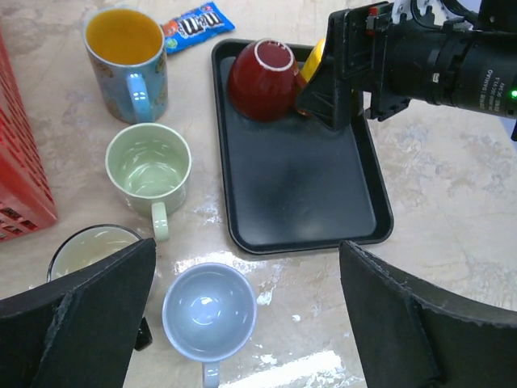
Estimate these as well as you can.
If a robot used the red mug near x=264, y=80's position as its estimate of where the green mug near x=148, y=157 is, which way would that estimate be off in the image, left or right?
A. right
B. left
Answer: A
If this photo were printed on thin paper and viewed from the front, which side would the handle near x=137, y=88 be on, right or left?
A. right
B. left
Answer: B
Which side of the red mug near x=264, y=80, right or left, should a spoon go if it must sit between the red mug near x=264, y=80 and the handle in the picture?
A. left
B. right
Answer: A
Suppose the picture is drawn on a screen starting at its bottom row. Which shows up first, the green mug near x=148, y=157 or the handle?
A. the handle
B. the green mug
Answer: B
Which sideways error, left or right from the camera's view, does the pale mug near x=208, y=310 have when the gripper is the reference?
A. left
B. right
Answer: A
Sweeping a ruler's edge top-to-bottom across the picture, which object does it meet first, the green mug near x=148, y=157 or the pale mug near x=208, y=310?
A. the green mug
B. the pale mug
Answer: A
